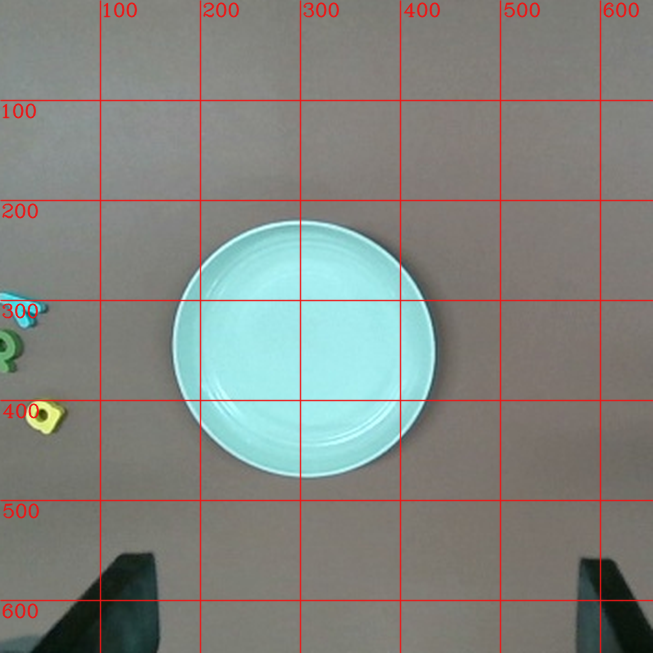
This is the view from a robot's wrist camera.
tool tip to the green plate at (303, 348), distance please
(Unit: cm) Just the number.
40.9
